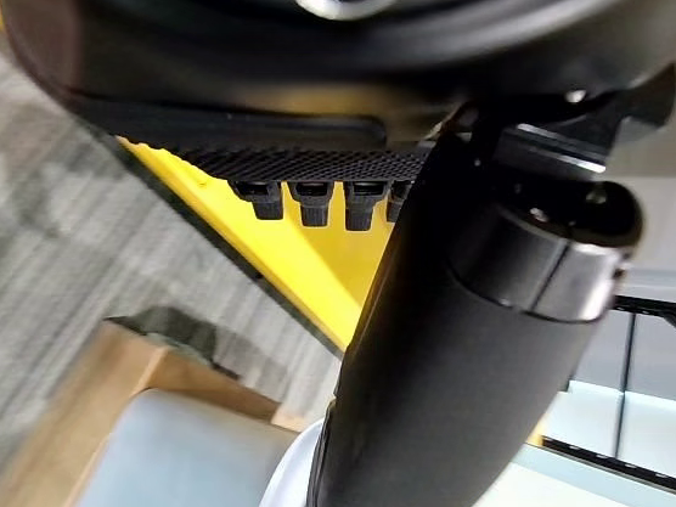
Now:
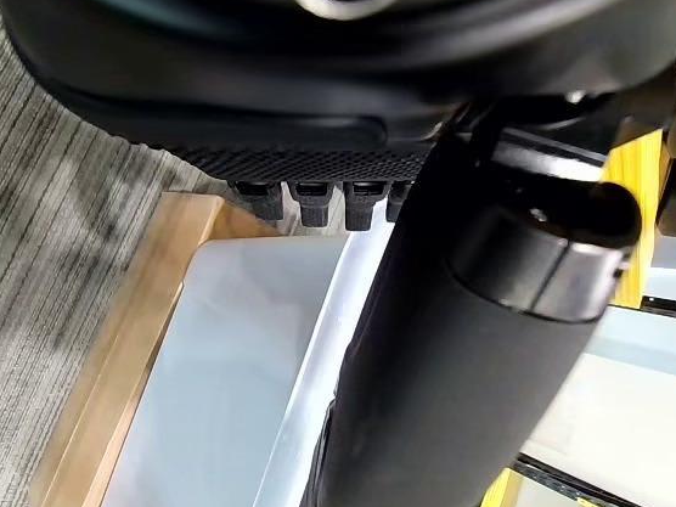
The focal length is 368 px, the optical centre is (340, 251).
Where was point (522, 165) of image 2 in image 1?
on the gripper
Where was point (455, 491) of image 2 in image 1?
on the gripper
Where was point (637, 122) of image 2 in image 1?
on the gripper
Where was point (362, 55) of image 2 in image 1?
on the gripper
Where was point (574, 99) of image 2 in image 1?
on the gripper
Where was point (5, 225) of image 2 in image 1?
out of view
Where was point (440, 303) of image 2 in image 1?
on the gripper
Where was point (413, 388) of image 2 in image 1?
on the gripper
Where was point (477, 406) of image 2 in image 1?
on the gripper
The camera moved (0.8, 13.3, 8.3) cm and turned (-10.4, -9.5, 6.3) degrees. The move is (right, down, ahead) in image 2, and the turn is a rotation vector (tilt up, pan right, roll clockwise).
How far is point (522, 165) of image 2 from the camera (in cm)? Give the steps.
Match in image 1: it moves with the camera, so can't triangulate
Depth by eye ~ 5.3 cm
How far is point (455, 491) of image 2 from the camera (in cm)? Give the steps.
Match in image 1: it moves with the camera, so can't triangulate
Depth by eye ~ 7.7 cm
